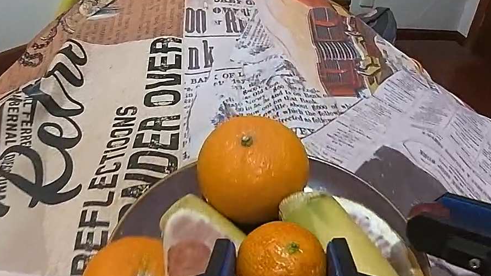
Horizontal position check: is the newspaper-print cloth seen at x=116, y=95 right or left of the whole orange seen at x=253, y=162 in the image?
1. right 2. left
2
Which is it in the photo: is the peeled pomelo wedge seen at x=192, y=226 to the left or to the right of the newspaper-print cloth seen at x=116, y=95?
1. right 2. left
1
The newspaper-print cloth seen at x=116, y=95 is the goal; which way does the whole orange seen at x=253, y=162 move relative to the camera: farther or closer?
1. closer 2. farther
2
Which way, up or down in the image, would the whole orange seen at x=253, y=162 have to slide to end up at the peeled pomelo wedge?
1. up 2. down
2
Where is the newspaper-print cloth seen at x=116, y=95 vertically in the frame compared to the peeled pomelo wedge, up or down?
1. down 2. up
2
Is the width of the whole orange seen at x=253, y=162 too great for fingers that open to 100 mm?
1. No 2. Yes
1
